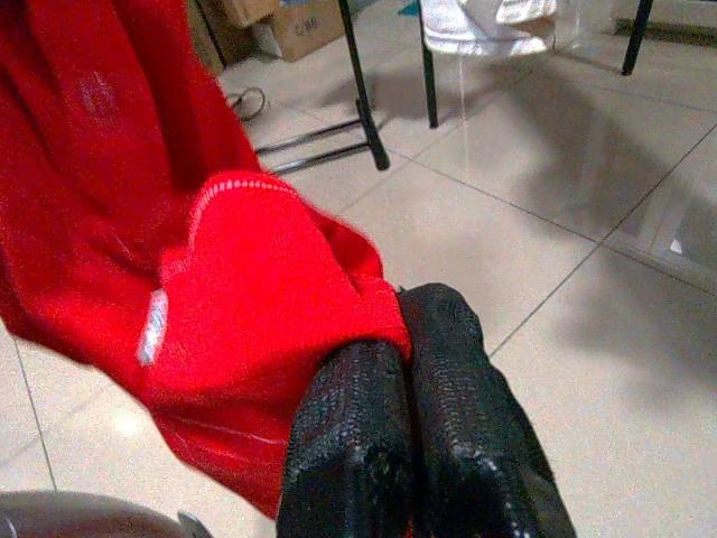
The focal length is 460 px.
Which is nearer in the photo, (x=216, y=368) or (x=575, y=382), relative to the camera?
(x=216, y=368)

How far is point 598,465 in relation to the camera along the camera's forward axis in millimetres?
676

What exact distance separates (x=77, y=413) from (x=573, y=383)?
1.010m

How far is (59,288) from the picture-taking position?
15.6cm

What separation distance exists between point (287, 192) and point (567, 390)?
2.565 feet

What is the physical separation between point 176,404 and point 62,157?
0.362 feet

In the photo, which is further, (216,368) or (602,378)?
(602,378)

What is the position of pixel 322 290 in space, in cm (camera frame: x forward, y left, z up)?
(8.0, 0.6, -0.5)

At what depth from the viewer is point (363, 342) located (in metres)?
0.070

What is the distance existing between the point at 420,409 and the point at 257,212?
2.29 inches

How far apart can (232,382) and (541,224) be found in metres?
0.992

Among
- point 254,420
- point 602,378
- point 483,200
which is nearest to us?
point 254,420

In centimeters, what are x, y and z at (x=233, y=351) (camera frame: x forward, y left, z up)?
(8.1, 2.2, -1.6)

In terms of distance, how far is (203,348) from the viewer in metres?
0.090

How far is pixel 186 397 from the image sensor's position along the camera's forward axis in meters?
0.092

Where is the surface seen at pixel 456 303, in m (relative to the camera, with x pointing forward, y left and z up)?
(0.082, -0.018, -0.007)

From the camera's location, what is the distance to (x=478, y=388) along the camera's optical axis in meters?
0.062

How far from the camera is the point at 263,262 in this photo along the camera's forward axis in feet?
0.290

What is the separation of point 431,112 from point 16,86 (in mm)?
1214

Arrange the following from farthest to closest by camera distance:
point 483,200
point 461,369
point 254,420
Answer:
1. point 483,200
2. point 254,420
3. point 461,369

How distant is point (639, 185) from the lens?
3.181 ft

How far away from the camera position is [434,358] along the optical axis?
0.225 ft

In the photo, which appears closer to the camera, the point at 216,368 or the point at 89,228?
the point at 216,368
